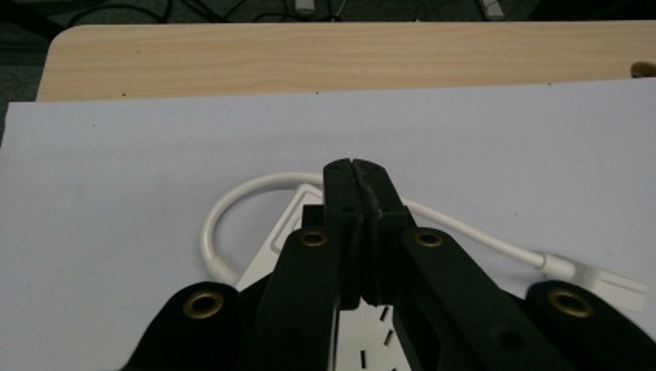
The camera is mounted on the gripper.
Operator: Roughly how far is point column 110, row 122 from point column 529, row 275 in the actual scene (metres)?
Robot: 0.285m
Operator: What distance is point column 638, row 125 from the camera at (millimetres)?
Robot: 272mm
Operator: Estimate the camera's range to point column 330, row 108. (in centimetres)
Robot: 24.3cm
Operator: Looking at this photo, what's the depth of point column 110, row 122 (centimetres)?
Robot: 21.8cm
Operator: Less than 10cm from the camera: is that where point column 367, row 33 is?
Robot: No
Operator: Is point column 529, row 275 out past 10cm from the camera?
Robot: Yes
